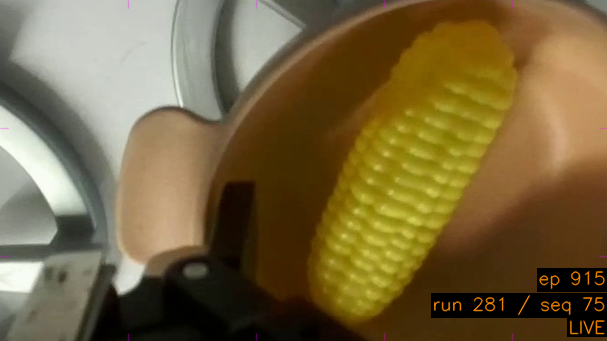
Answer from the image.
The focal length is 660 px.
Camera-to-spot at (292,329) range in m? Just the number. 0.093
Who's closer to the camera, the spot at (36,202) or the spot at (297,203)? spot at (297,203)
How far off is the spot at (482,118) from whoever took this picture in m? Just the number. 0.155
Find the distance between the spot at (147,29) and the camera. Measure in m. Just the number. 0.206
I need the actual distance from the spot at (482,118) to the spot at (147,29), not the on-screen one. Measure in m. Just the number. 0.110
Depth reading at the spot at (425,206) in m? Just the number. 0.163
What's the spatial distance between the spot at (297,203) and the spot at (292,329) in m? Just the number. 0.093
